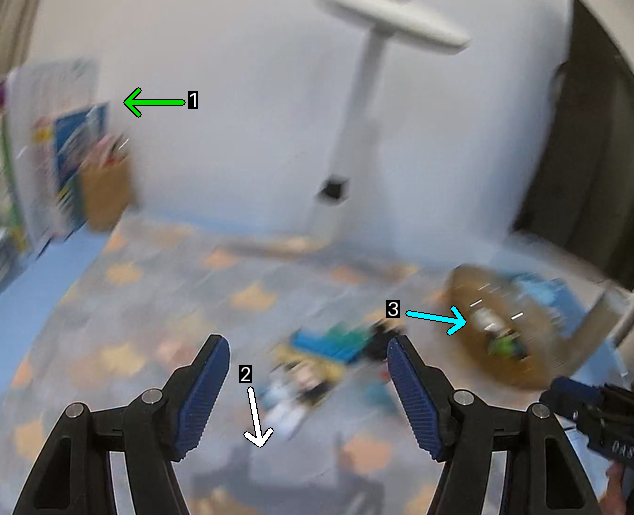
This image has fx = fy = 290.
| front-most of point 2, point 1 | point 2 |
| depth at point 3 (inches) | 12.6 |
